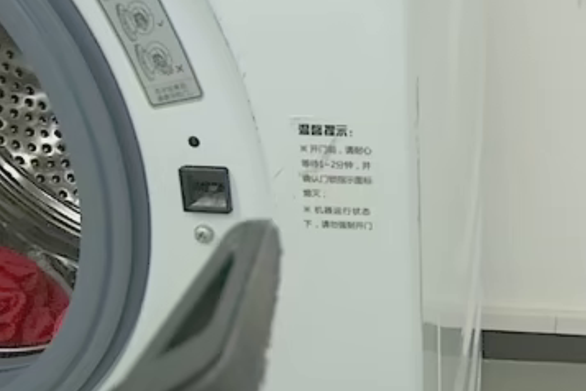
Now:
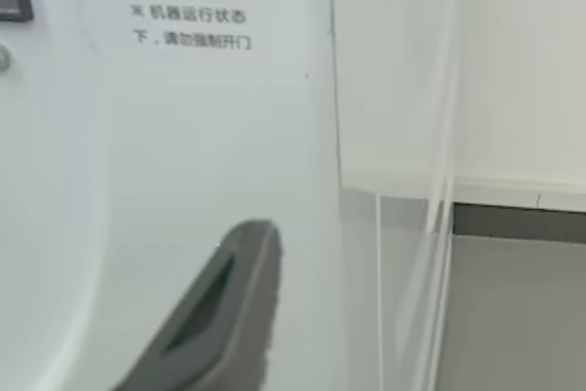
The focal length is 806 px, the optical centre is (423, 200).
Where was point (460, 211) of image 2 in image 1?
[490, 334]
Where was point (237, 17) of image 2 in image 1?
[365, 212]
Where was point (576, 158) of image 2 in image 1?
out of view
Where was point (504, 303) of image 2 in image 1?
out of view
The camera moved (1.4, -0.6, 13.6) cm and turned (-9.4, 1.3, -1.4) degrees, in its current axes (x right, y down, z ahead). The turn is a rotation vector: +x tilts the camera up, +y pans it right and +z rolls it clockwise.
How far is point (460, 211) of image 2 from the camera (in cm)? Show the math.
Match in image 1: (490, 334)
Lens distortion: small
With the camera's turn undone = (490, 334) rotated by (9.4, -1.3, 1.4) degrees = (469, 202)
Disparity in x = 469 − 460 = 9 px, too small to triangulate
Depth ≈ 93.8 cm
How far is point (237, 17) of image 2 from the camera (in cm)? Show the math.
Match in image 1: (365, 212)
Lens distortion: small
With the camera's turn undone = (365, 212) rotated by (9.4, -1.3, 1.4) degrees = (347, 77)
Disparity in x = 347 − 237 = 110 px
Pixels from centre = 347 − 423 = -76 px
Depth = (focal length × move right − pixels from centre × move ahead) / disparity = (806 × 1.4 − (-76) × 13.6) / 110 = (1128.4 − (-1033.6)) / 110 = 2162 / 110 = 19.7 cm
